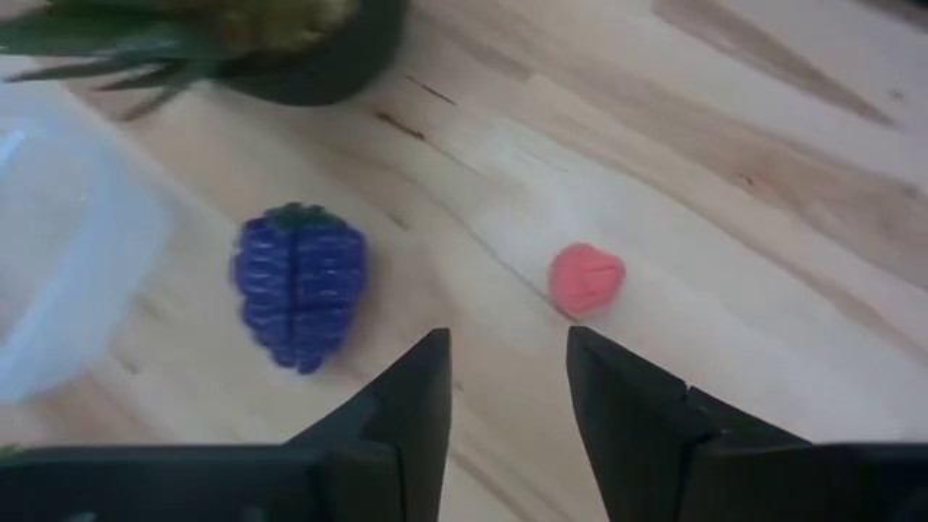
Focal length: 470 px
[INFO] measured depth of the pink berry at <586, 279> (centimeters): 16.6
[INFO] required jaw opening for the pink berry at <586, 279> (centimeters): 2.7
